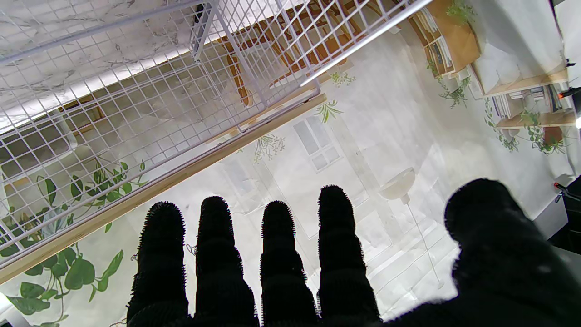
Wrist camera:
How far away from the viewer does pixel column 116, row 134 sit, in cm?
61.3 centimeters

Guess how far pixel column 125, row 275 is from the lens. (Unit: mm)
600 millimeters

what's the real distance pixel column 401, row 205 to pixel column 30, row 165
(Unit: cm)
98.5 centimeters

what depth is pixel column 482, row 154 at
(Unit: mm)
922 millimeters

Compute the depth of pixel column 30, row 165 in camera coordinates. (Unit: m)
0.573 meters

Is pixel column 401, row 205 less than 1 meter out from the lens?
yes

